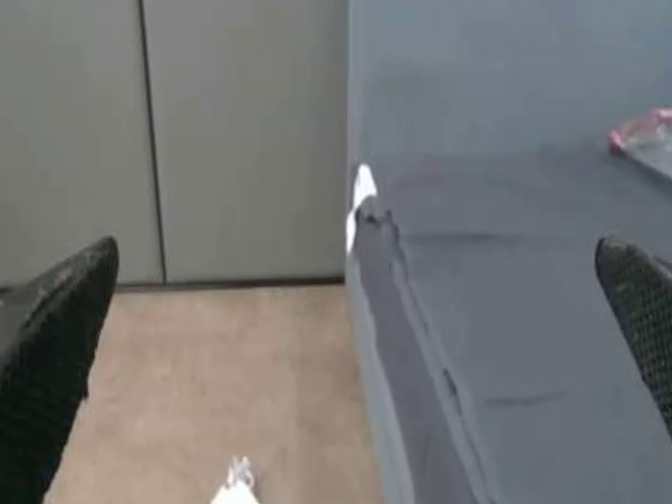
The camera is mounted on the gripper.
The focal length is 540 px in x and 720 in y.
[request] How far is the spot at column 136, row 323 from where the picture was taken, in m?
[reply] 1.095
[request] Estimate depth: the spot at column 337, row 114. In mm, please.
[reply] 1142
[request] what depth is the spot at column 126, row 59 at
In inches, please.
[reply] 41.7
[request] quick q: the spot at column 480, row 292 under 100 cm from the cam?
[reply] yes
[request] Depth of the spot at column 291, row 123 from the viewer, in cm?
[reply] 113.8
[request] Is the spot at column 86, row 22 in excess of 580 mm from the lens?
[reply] yes
